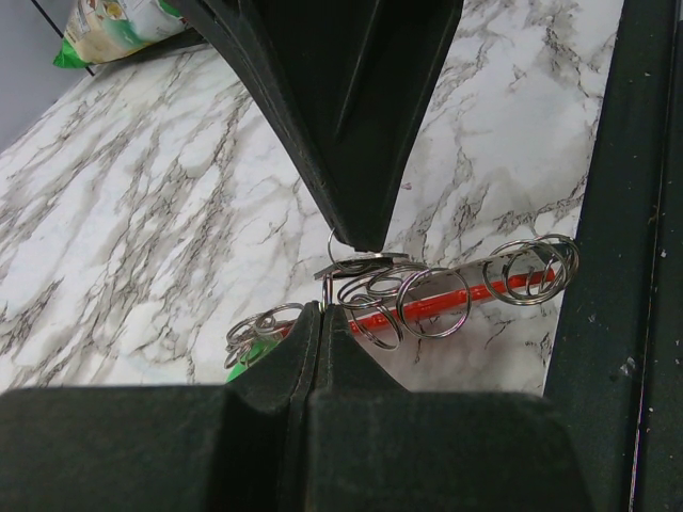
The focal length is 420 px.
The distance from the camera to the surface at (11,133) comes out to 583 mm.
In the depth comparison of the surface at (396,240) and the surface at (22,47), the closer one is the surface at (396,240).
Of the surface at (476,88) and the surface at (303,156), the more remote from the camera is the surface at (476,88).
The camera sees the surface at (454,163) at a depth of 287 mm.
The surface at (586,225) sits 231 mm from the camera.
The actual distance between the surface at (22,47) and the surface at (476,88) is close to 628 mm.
